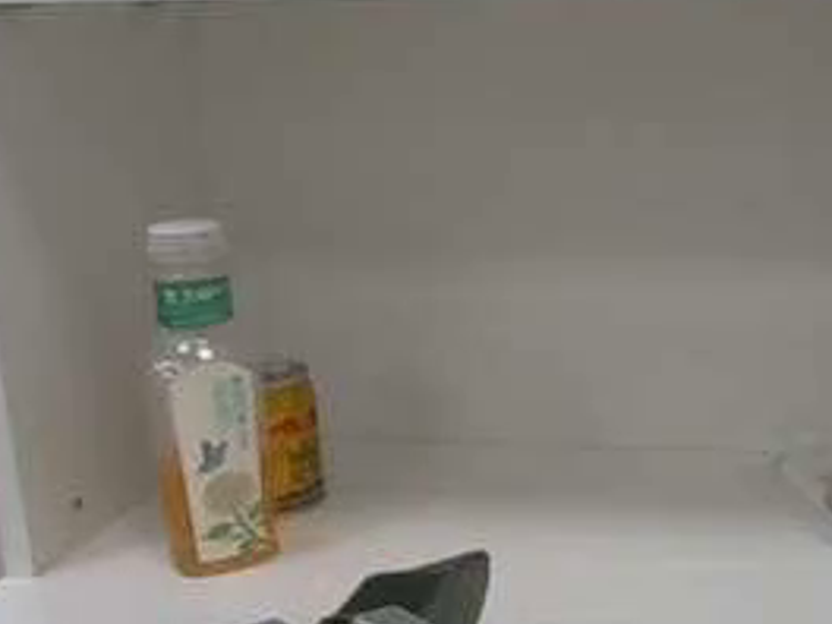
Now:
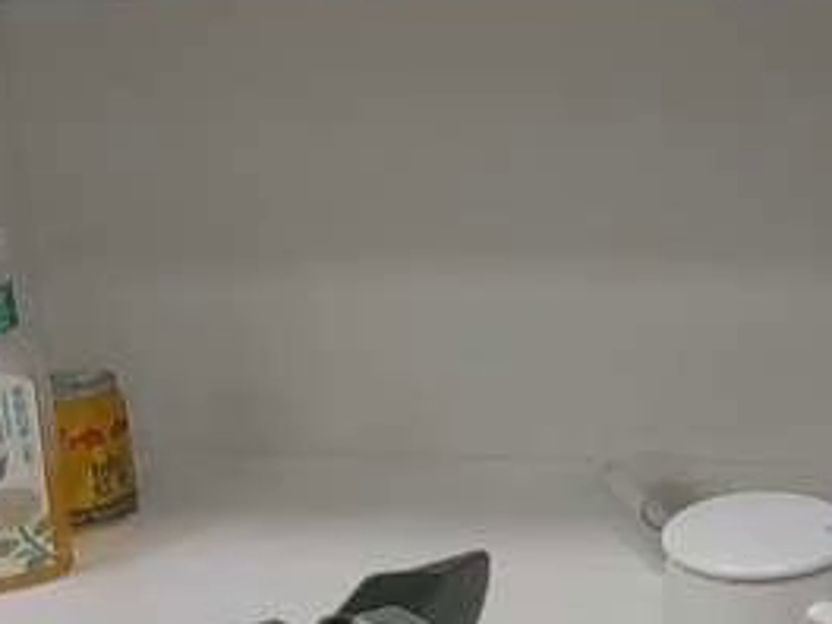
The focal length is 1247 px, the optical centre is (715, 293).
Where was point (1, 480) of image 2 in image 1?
[221, 465]
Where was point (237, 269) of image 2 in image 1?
[411, 263]
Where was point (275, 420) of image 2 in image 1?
[444, 411]
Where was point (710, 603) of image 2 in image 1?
out of view
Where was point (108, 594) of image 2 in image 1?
[319, 576]
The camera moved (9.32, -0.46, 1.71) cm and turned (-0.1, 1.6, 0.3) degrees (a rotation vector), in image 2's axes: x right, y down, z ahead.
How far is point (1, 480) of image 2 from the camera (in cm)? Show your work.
In image 1: (221, 465)
Lens distortion: small
With the camera's turn undone = (221, 465) rotated by (0.1, -1.6, -0.3) degrees = (181, 467)
Disparity in x = 181 − 1 = 180 px
Pixels from centre = 181 − 715 = -534 px
Depth = (focal length × move right − pixels from centre × move ahead) / disparity = (1247 × 9.32 − (-534) × 1.71) / 180 = (11622.04 − (-913.14)) / 180 = 12535.18 / 180 = 69.6 cm
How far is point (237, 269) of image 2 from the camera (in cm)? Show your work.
In image 1: (411, 263)
Lens distortion: small
With the camera's turn undone = (411, 263) rotated by (0.1, -1.6, -0.3) degrees = (374, 262)
Disparity in x = 374 − 237 = 137 px
Pixels from centre = 374 − 715 = -341 px
Depth = (focal length × move right − pixels from centre × move ahead) / disparity = (1247 × 9.32 − (-341) × 1.71) / 137 = (11622.04 − (-583.11)) / 137 = 12205.15 / 137 = 89.1 cm
